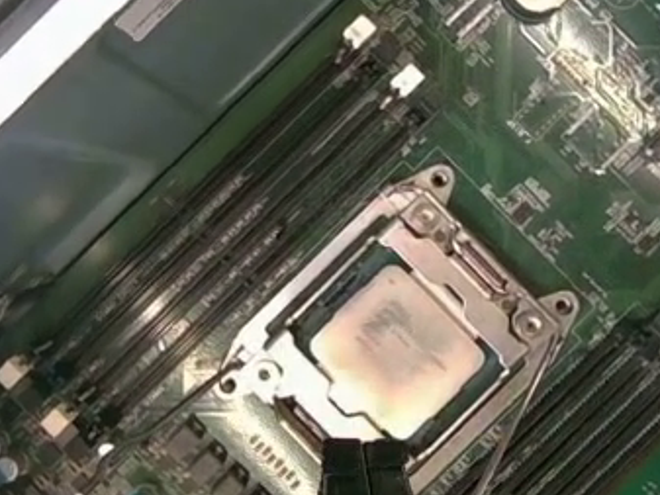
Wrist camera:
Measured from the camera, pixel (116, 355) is 25.0 centimeters away.
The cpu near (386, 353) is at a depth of 24.3 centimeters.
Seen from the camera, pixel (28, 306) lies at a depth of 24.9 centimeters.
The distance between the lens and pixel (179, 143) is 23.7 centimeters.
